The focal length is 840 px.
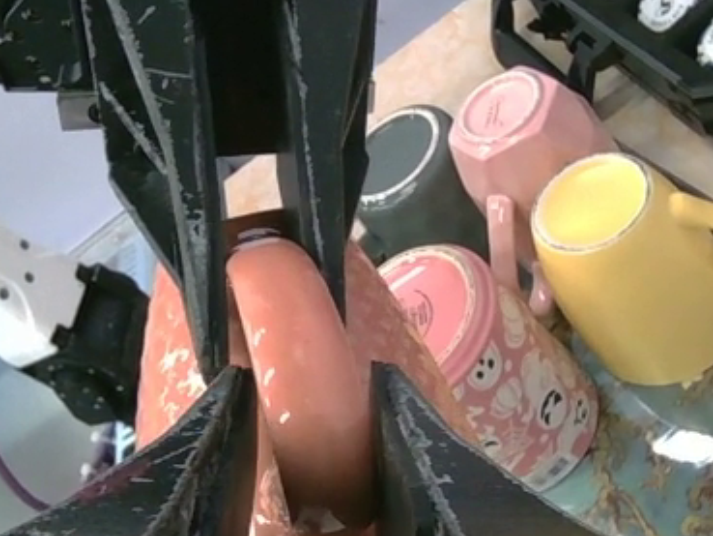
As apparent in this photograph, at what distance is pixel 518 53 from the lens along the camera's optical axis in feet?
1.966

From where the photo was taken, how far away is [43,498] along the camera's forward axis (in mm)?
686

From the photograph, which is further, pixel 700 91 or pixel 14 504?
pixel 14 504

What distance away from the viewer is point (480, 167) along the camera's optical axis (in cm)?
43.2

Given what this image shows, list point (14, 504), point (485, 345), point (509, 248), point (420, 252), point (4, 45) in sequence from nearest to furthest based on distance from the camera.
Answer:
1. point (4, 45)
2. point (485, 345)
3. point (420, 252)
4. point (509, 248)
5. point (14, 504)

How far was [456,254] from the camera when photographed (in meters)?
0.386

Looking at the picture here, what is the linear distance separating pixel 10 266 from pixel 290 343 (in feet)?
1.389

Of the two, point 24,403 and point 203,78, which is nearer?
point 203,78

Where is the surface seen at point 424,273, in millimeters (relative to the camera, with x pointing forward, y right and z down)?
(394, 31, 3)

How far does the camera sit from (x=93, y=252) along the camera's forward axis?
867mm

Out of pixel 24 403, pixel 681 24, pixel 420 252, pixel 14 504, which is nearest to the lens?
pixel 420 252

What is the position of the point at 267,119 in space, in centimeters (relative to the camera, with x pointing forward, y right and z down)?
(20.5, -2.2, -3.7)

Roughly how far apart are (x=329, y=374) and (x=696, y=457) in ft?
1.065

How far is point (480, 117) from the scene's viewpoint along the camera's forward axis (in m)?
0.441

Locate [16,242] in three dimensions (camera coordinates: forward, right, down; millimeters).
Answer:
(505, -208, -15)

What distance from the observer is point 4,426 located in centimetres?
78.2

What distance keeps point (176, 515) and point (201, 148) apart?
8.4cm

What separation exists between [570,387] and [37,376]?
33.5 centimetres

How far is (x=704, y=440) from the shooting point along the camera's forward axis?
0.395 meters

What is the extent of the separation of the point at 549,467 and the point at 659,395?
66 millimetres

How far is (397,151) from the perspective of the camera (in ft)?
1.671

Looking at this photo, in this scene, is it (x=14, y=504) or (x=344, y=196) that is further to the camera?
(x=14, y=504)

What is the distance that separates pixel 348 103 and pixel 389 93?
570mm
